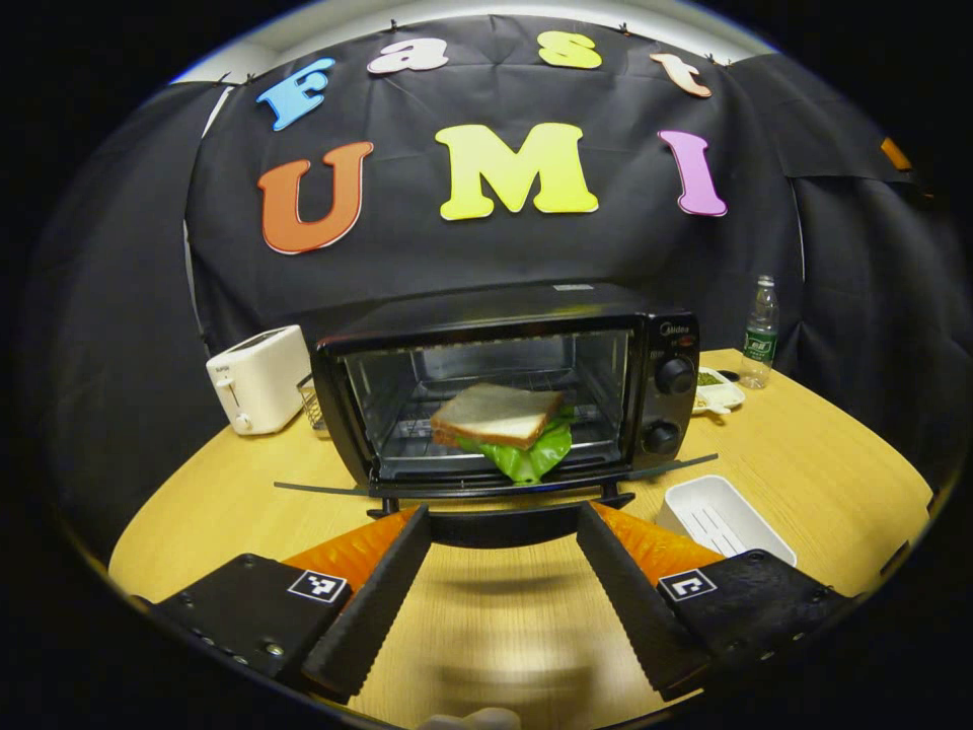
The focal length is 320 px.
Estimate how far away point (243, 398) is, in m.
0.371
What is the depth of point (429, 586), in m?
0.198
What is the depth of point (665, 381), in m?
0.236
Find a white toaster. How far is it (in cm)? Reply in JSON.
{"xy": [256, 371], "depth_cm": 37.1}
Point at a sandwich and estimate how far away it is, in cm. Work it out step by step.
Position in the image: (500, 422)
Edges: (430, 424), (570, 441)
Span in the image = √((570 - 430)² + (441 - 424)²) = 141 px
Physical span ≈ 13.1 cm
Depth = focal length · physical span / span in the image = 320 · 13.1 / 141 = 29.7 cm
